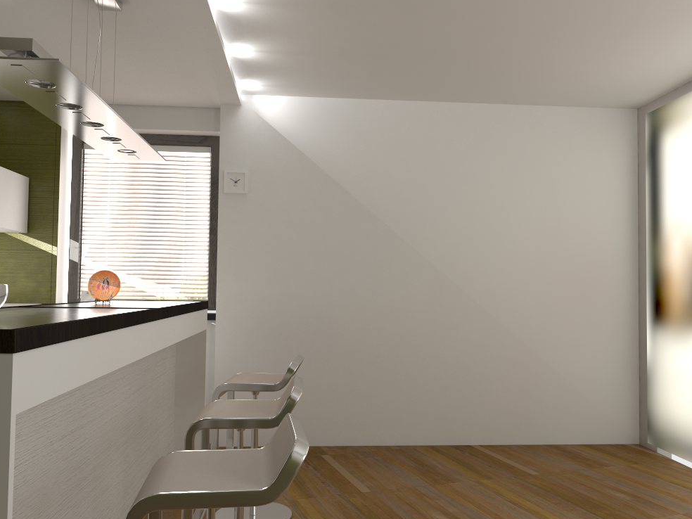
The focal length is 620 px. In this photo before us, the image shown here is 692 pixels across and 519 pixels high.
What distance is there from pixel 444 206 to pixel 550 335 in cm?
135

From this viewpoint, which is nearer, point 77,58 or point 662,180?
point 77,58

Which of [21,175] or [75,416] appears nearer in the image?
[75,416]

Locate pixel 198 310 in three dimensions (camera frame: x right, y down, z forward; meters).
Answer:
(-0.93, 0.32, 3.93)

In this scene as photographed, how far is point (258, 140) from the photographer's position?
4934 mm

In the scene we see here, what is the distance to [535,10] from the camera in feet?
11.1

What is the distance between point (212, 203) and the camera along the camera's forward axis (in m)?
5.15

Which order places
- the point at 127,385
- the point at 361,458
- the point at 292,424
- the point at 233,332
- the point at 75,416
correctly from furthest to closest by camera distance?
the point at 233,332 → the point at 361,458 → the point at 127,385 → the point at 75,416 → the point at 292,424

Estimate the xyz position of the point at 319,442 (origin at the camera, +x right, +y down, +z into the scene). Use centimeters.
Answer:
(-21, 143, 486)

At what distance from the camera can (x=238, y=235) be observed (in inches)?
192

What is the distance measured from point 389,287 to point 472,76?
5.60ft

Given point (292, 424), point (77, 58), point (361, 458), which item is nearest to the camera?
point (292, 424)

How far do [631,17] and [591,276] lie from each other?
224 centimetres

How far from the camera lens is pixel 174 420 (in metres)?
4.27

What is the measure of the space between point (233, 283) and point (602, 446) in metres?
3.20

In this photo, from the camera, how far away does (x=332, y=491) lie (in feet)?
12.4

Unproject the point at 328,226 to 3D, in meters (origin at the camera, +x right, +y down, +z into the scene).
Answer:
(-0.14, -0.26, 4.94)

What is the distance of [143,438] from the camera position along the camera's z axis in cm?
344

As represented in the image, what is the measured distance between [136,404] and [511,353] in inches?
118

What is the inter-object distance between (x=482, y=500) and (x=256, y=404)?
1.76 metres

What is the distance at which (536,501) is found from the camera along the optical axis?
12.0 ft

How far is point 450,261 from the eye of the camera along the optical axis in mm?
5000

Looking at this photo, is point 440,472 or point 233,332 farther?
point 233,332
